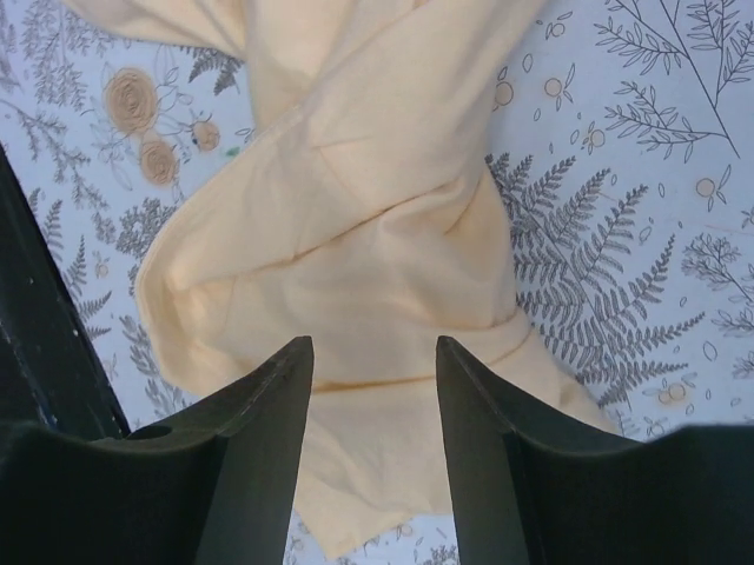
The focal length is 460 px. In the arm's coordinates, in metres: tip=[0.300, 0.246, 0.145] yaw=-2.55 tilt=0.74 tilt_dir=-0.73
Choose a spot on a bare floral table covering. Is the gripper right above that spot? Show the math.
Bare floral table covering: at (621, 159)
Going straight down, the gripper lands at: (409, 303)
Offset right in the image ≈ 0.100 m
Offset up in the image ≈ 0.069 m
Image right, in the arm's axes = (cos(yaw), sin(yaw)) = (cos(-2.55), sin(-2.55)) = (-0.830, -0.558)
Image up, in the arm's axes = (-sin(yaw), cos(yaw)) = (0.558, -0.830)
Move = offset right × image right + offset up × image up = 0.100 × (-0.830, -0.558) + 0.069 × (0.558, -0.830) = (-0.044, -0.113) m
New position = tip + move = (0.300, 0.246) + (-0.044, -0.113) = (0.256, 0.133) m
Distance to move = √((-0.044)² + (-0.113)²) = 0.121 m
Lined up (within 0.02 m)? 0.121 ≥ 0.02, so no
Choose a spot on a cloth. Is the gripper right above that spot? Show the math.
Cloth: at (351, 232)
Going straight down, the gripper lands at: (409, 303)
Offset right in the image ≈ -0.028 m
Offset up in the image ≈ 0.033 m
Image right, in the arm's axes = (cos(yaw), sin(yaw)) = (cos(-2.55), sin(-2.55)) = (-0.830, -0.558)
Image up, in the arm's axes = (-sin(yaw), cos(yaw)) = (0.558, -0.830)
Move = offset right × image right + offset up × image up = -0.028 × (-0.830, -0.558) + 0.033 × (0.558, -0.830) = (0.042, -0.012) m
New position = tip + move = (0.300, 0.246) + (0.042, -0.012) = (0.342, 0.234) m
Distance to move = √(0.042² + (-0.012)²) = 0.044 m
Lined up (within 0.02 m)? 0.044 ≥ 0.02, so no
